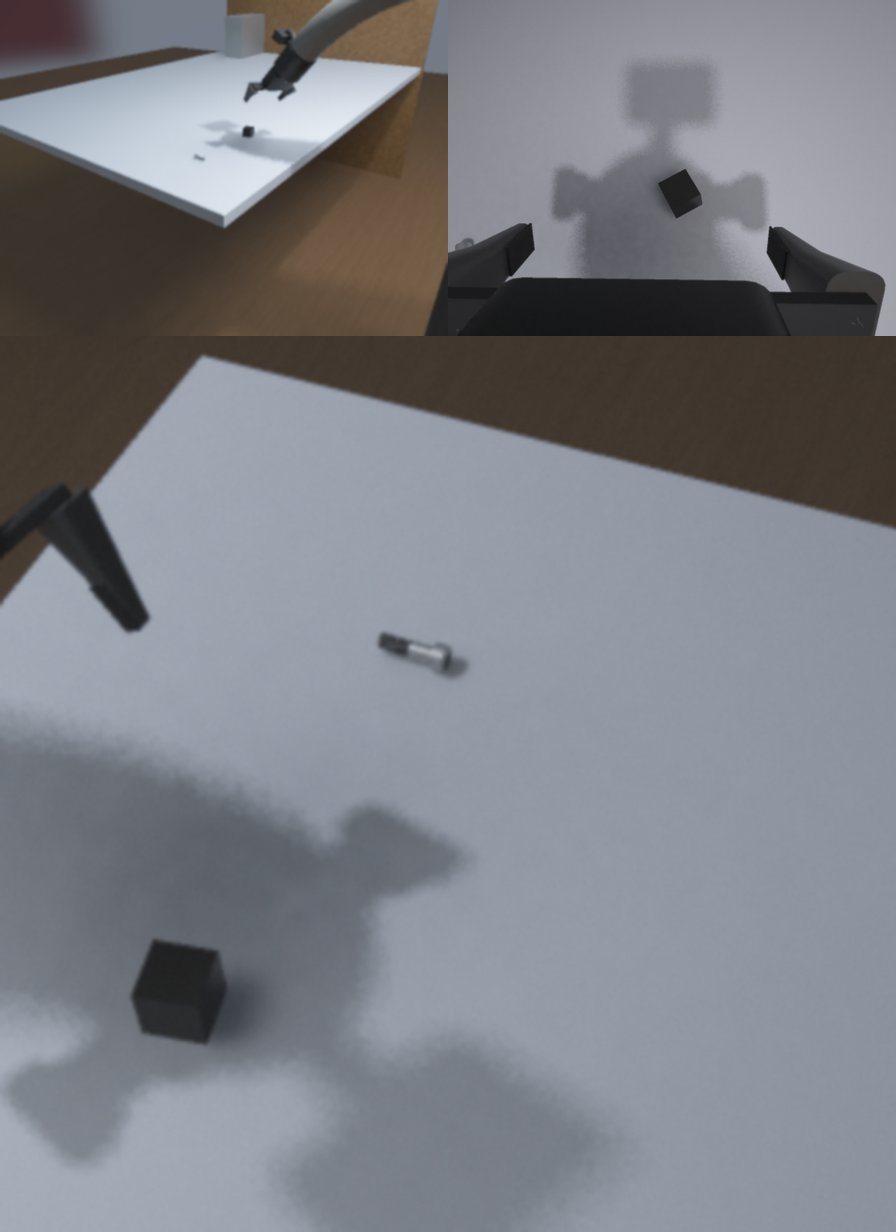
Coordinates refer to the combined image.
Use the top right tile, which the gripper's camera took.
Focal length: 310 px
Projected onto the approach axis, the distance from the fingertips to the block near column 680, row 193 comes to 4 inches.
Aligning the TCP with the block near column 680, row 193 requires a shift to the right.
